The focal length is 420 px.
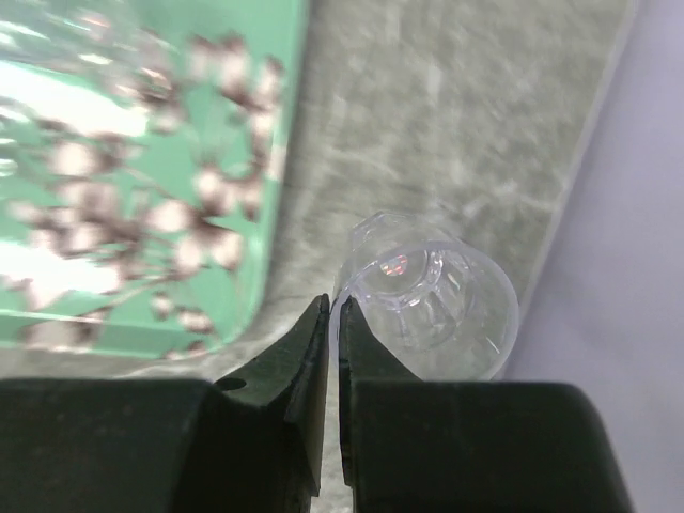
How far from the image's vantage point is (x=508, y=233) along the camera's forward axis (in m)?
0.278

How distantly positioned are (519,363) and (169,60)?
0.965 ft

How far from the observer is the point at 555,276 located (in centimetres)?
29.2

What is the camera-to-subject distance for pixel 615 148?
0.278 meters

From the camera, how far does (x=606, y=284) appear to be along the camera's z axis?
10.58 inches

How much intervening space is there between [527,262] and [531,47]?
13.7 cm

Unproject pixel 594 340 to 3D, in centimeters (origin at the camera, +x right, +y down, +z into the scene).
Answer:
(15.7, 5.5, 26.7)

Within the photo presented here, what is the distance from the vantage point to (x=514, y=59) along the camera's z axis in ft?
0.844

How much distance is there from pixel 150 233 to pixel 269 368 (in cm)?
17.9

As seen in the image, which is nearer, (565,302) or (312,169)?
(312,169)

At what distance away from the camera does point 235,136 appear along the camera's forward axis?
230mm

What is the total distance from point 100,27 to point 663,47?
0.332m

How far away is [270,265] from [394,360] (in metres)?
0.173

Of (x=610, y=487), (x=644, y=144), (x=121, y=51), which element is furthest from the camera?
(x=644, y=144)

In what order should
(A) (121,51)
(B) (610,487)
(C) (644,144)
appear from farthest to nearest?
1. (C) (644,144)
2. (A) (121,51)
3. (B) (610,487)

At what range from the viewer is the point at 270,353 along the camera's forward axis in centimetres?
9.3

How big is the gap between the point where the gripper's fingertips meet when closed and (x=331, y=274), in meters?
0.112

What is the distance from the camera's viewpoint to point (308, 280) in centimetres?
25.8

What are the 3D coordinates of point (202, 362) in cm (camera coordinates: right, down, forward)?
(-9.0, 6.6, 25.5)

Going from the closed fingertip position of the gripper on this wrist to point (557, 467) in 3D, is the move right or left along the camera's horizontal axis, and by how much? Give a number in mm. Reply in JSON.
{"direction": "right", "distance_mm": 20}

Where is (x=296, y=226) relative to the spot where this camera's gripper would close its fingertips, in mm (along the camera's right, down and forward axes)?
(-26, -35, 101)

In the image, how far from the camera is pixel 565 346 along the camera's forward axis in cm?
28.5

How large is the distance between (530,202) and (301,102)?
161mm

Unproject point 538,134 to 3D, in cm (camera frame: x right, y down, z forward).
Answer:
(12.1, -7.7, 27.0)

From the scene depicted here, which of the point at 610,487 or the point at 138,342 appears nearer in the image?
the point at 610,487

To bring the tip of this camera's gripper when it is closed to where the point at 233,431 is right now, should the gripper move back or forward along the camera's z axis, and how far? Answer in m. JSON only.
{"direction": "back", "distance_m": 0.108}

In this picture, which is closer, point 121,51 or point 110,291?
point 121,51
